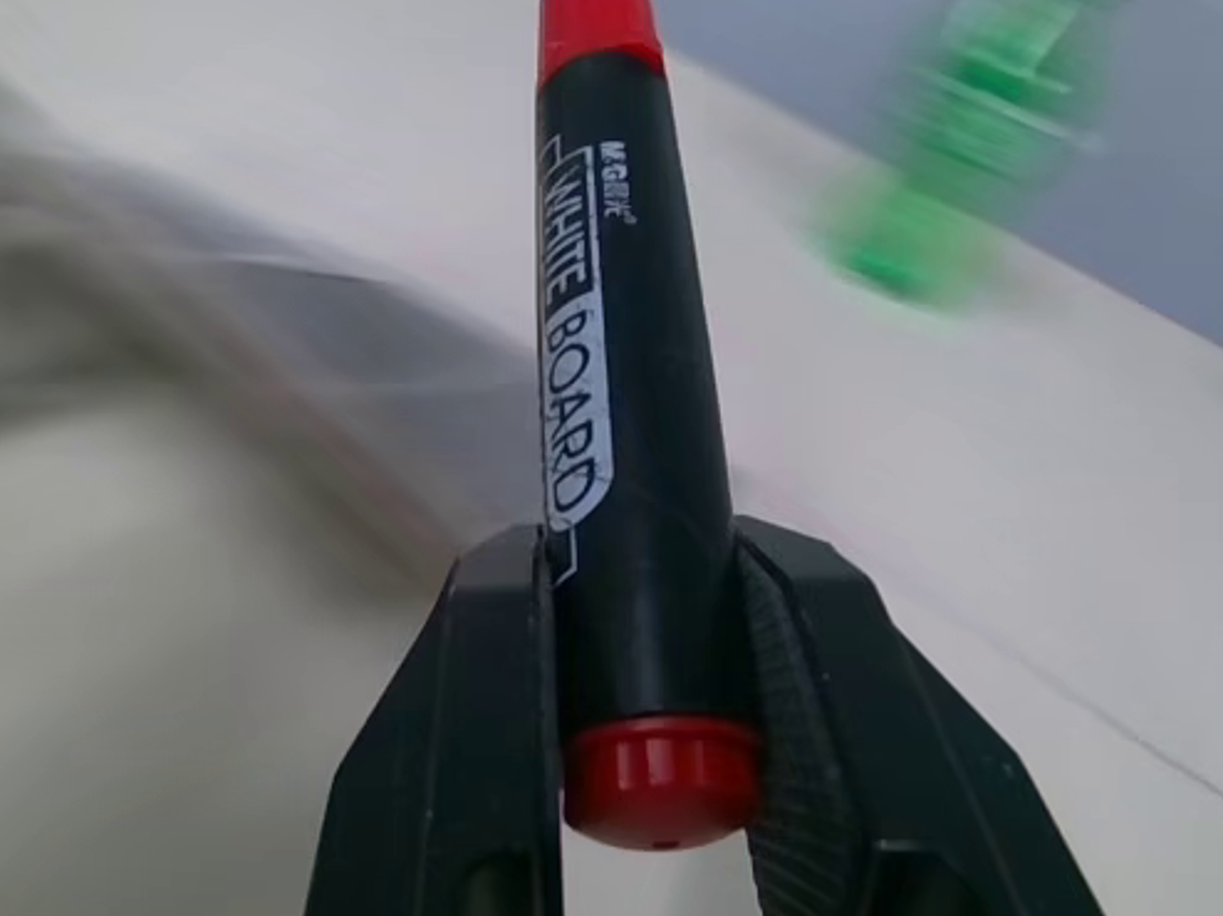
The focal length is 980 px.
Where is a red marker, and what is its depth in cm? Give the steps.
Location: (620, 444)
Endpoints: (541, 406), (717, 393)
Size in the image = sqrt((717 - 541)^2 + (406 - 393)^2) = 176 px
Actual size ≈ 1.8 cm
Distance from the camera = focal length * actual size / size in the image = 980 * 1.8 / 176 = 10.0 cm
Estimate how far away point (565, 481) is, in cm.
9.3
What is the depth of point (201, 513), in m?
0.22
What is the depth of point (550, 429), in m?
0.10
